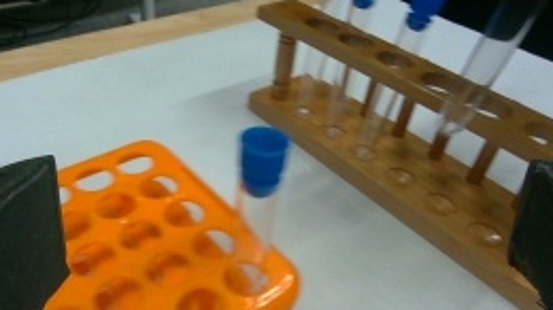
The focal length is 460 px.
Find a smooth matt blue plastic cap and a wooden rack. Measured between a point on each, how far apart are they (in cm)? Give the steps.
Smooth matt blue plastic cap: pixel (262, 141), depth ~ 14.7 cm
Wooden rack: pixel (439, 194), depth ~ 28.7 cm
Offset in the image plane ~ 11.9 cm
Depth offset = 28.7 - 14.7 = 14.0 cm
Total distance = sqrt(offset in the image plane**2 + depth offset**2) = sqrt(11.9**2 + 14.0**2) = 18.4 cm
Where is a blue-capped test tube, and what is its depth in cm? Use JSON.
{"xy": [426, 3], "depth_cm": 24.5}
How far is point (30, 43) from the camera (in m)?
1.772
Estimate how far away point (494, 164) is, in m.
0.335
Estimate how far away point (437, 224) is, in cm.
26.7
